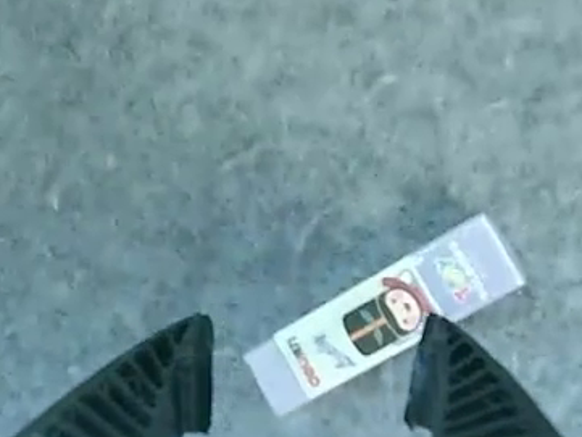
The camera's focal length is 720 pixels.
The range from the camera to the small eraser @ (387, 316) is 5.8 inches.
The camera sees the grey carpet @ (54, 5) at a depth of 7.0 inches.
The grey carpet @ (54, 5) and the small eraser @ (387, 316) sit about 4.4 inches from each other.
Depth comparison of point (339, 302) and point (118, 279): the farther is point (118, 279).
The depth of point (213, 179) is 6.7 inches.
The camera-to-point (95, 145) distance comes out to 7.0 inches.
